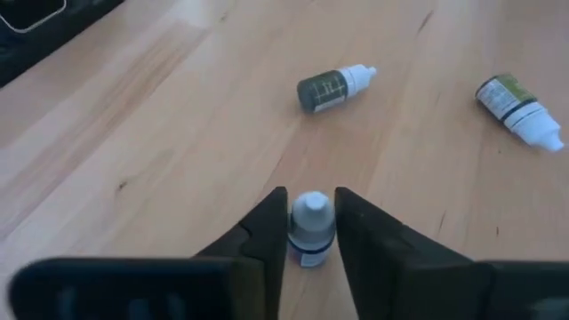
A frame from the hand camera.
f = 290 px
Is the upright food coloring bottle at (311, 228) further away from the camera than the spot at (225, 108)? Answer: No.
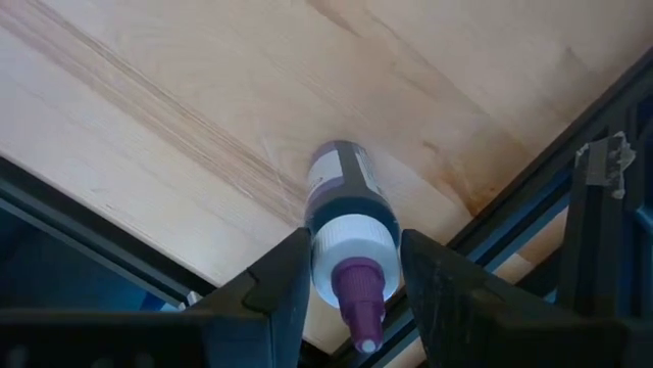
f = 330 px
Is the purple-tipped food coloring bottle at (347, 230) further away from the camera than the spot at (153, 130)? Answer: No.
